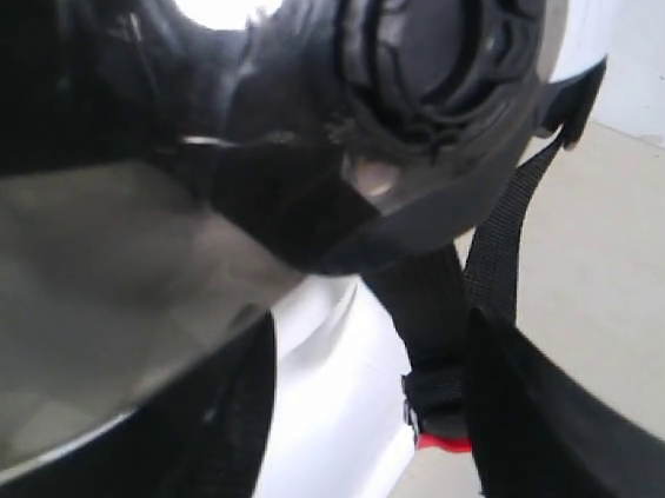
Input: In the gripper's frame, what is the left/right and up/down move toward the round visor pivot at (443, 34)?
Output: 0.9cm to the right, then 6.4cm up
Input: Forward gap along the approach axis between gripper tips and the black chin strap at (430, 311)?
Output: 2.4cm
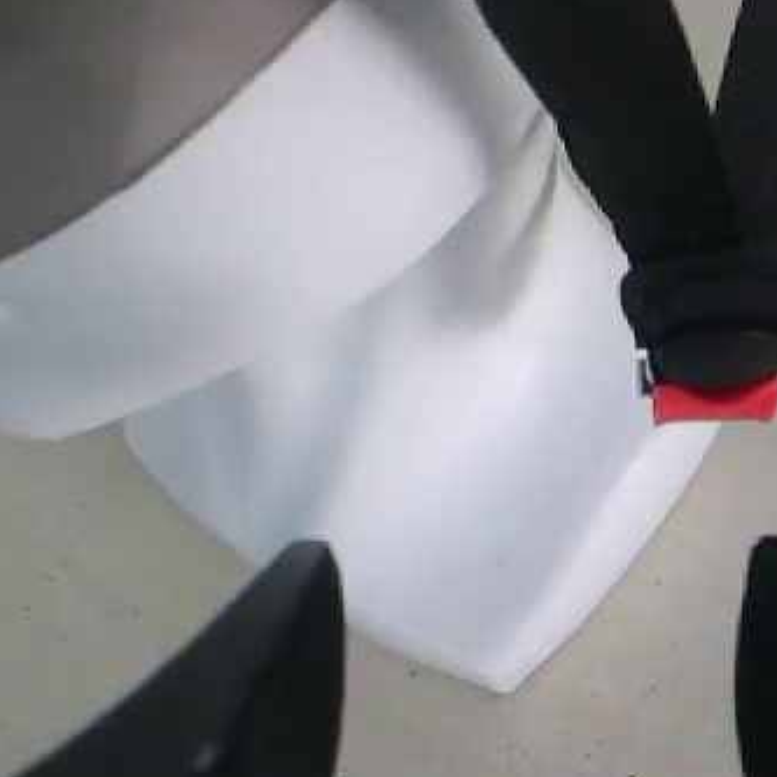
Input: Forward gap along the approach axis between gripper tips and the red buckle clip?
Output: 7.9cm
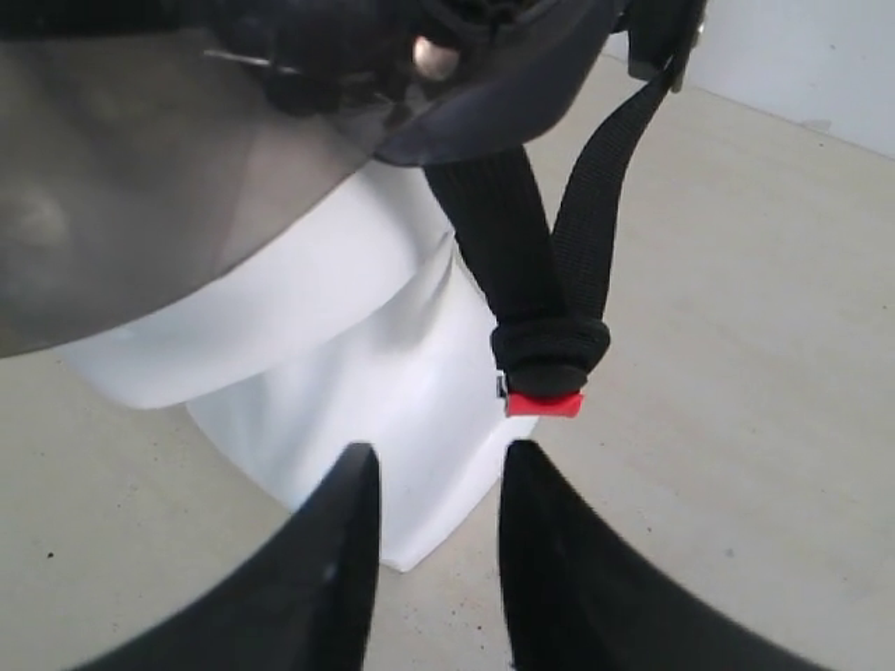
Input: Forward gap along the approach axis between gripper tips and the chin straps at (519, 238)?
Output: 5.7cm
